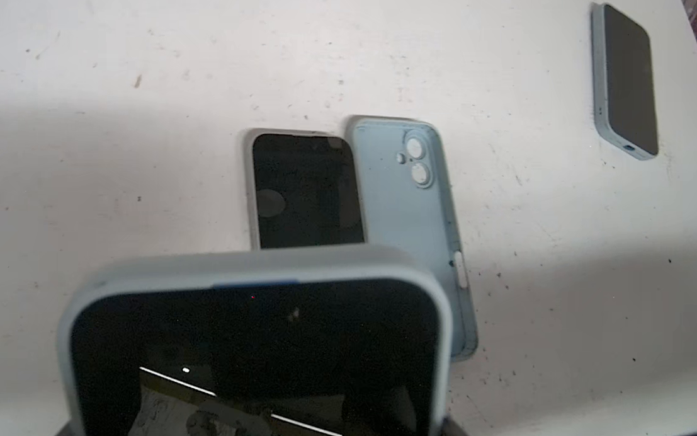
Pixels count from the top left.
Can you tell how far point (252,217) is from the camera?
Answer:
The estimated depth of point (252,217) from the camera is 9.4 inches.
Looking at this photo, what's the depth of point (435,126)?
Answer:
Measured from the camera, point (435,126) is 13.4 inches away.
How far away from the viewer does point (575,428) sit?
Answer:
The z-distance from the camera to point (575,428) is 13.6 inches.
How far back from the lens is point (119,349)?
Answer:
The distance between the lens and point (119,349) is 2.9 inches.
Compute the depth of point (649,43) in camera coordinates.
Answer:
From where the picture was taken, point (649,43) is about 20.6 inches away.
